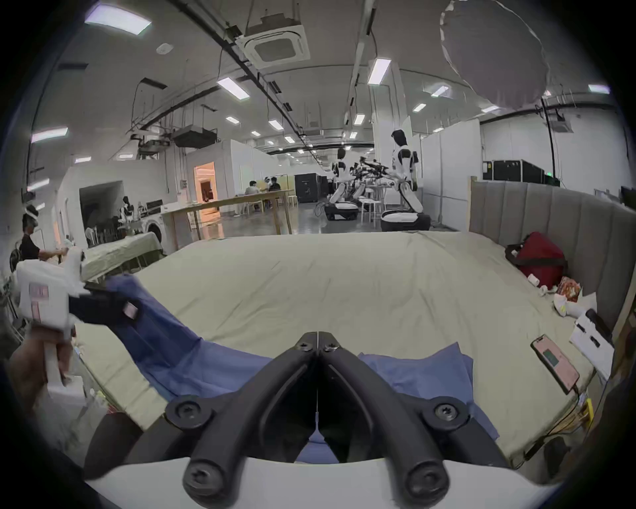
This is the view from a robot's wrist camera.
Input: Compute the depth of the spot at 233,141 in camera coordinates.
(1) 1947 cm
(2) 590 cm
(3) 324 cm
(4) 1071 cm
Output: (2) 590 cm
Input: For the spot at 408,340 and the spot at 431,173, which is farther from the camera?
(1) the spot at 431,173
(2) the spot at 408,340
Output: (1) the spot at 431,173
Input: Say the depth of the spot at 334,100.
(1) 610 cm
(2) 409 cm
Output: (1) 610 cm
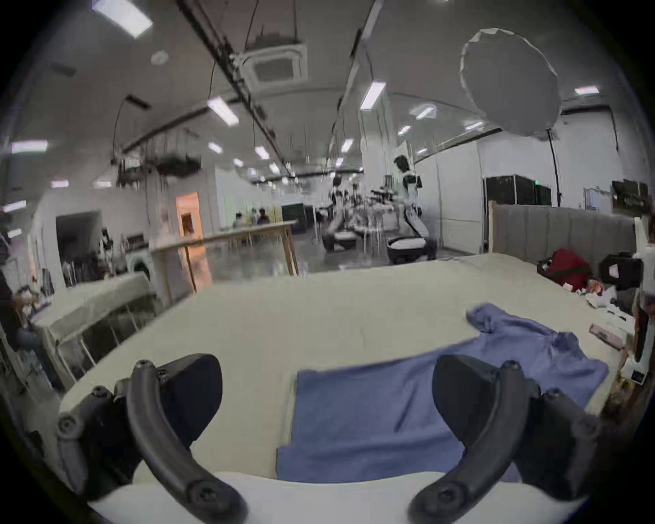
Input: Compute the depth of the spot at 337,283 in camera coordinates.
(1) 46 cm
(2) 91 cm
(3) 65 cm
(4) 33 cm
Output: (2) 91 cm
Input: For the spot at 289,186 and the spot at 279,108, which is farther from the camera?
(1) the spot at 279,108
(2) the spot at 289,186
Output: (2) the spot at 289,186
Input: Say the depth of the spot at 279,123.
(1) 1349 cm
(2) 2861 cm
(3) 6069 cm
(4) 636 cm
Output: (4) 636 cm
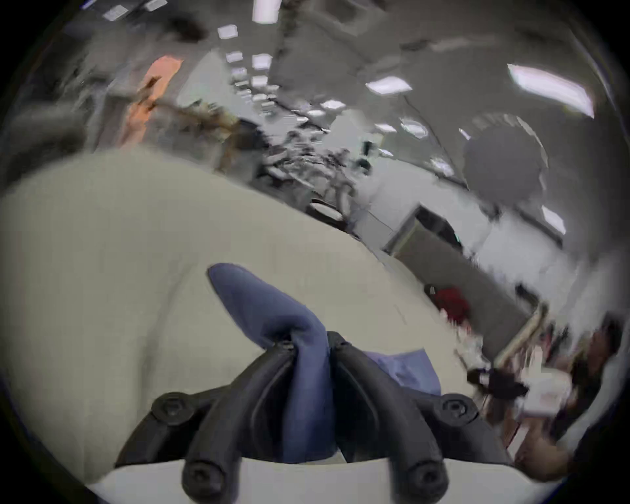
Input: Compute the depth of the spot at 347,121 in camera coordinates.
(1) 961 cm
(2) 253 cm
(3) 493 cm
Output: (3) 493 cm
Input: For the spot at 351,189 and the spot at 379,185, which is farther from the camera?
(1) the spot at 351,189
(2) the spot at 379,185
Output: (2) the spot at 379,185
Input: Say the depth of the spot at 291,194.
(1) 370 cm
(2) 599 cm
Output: (1) 370 cm
